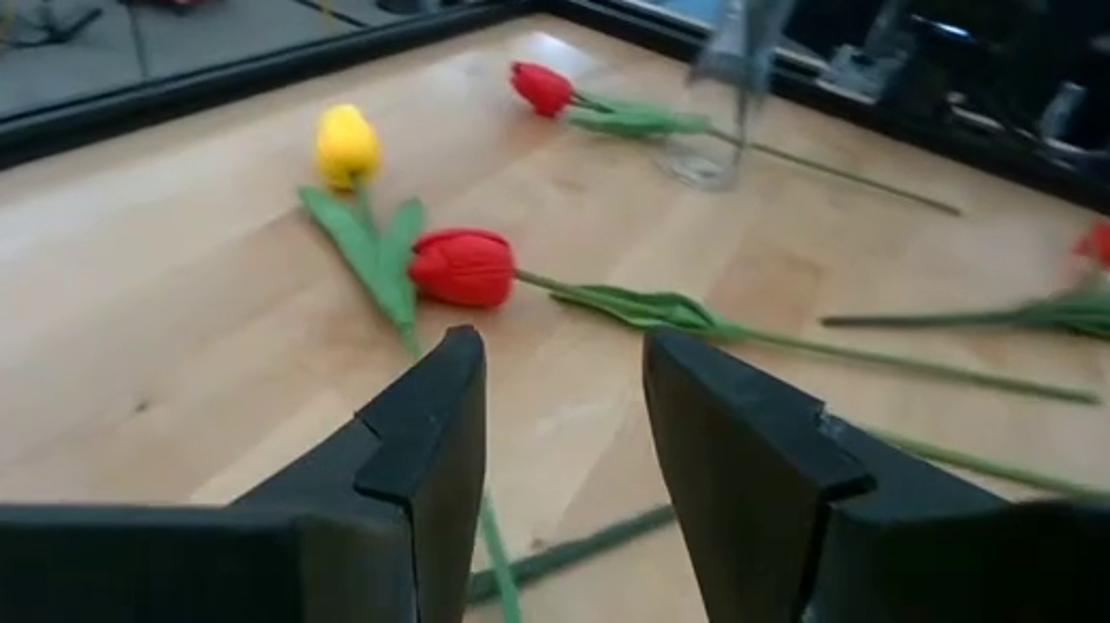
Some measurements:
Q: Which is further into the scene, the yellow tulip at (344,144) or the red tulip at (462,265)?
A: yellow tulip
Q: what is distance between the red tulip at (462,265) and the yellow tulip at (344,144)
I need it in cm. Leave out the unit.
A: 10.9
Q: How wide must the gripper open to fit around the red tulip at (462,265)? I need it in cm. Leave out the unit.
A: 4.4
